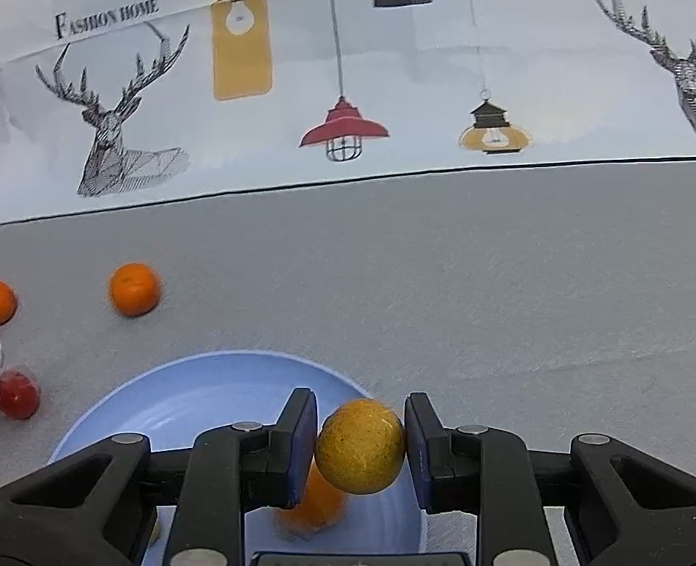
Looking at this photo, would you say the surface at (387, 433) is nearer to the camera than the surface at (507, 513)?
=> no
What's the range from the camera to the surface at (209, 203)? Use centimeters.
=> 46.8
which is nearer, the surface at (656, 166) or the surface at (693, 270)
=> surface at (693, 270)
